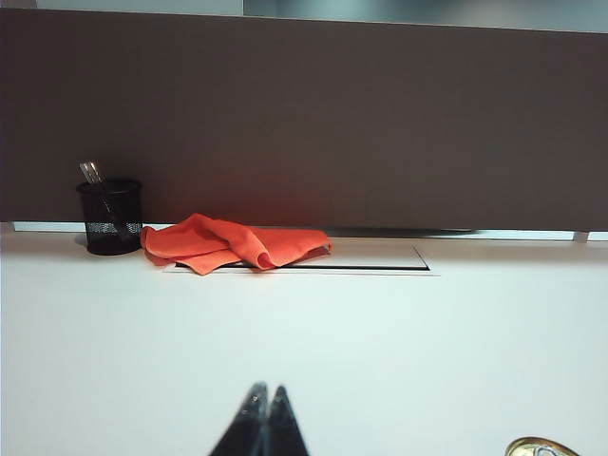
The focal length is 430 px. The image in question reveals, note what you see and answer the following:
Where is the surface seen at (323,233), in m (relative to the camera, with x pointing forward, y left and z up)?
(0.698, -0.018, -0.007)

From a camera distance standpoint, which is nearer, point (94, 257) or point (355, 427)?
point (355, 427)

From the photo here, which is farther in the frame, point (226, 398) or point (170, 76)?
point (170, 76)

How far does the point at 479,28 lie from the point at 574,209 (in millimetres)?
345

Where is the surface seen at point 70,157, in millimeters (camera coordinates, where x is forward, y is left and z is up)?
(677, 377, 112)

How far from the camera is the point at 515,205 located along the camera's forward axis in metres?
0.730

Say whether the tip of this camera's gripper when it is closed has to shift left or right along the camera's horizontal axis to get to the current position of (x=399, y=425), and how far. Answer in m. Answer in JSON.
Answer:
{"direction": "right", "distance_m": 0.079}

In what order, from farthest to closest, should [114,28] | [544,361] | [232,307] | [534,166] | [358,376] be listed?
1. [534,166]
2. [114,28]
3. [232,307]
4. [544,361]
5. [358,376]

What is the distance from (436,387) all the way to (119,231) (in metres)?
0.500

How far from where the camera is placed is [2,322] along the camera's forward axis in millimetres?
467

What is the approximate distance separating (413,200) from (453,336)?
30.0 cm

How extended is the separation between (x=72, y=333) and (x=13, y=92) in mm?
408

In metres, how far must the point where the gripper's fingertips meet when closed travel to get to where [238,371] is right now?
0.328

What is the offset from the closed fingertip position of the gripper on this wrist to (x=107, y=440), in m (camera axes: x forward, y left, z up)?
(0.229, 0.144, -0.120)

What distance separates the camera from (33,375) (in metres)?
0.389

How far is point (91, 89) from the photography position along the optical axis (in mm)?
640

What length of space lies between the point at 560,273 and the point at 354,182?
33.5 cm

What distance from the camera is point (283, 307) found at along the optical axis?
518mm

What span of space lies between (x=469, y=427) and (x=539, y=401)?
0.261 feet

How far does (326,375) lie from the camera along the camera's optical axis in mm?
403

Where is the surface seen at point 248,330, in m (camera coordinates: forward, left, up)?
(0.468, 0.069, -0.110)

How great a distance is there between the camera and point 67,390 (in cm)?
37.2

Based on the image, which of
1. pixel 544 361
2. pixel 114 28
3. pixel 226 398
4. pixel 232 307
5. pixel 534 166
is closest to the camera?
pixel 226 398

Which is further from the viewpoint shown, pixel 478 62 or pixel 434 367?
pixel 478 62

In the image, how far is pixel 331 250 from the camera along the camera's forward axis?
0.690 meters

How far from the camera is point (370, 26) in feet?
2.041

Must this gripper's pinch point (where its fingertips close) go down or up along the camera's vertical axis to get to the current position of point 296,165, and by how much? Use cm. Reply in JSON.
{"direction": "up", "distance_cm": 14.0}
